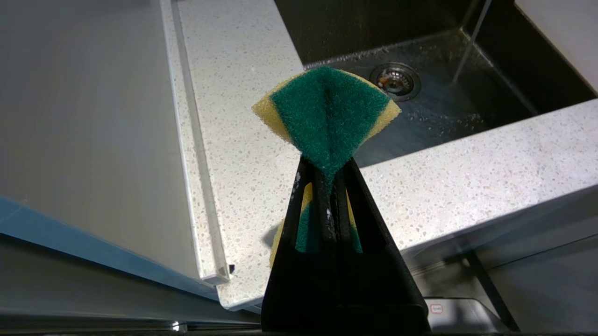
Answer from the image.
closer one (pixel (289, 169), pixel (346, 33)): Pixel (289, 169)
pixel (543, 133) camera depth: 36 centimetres
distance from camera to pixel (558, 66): 48 centimetres
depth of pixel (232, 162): 35 centimetres
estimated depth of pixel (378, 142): 56 centimetres
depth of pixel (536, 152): 35 centimetres
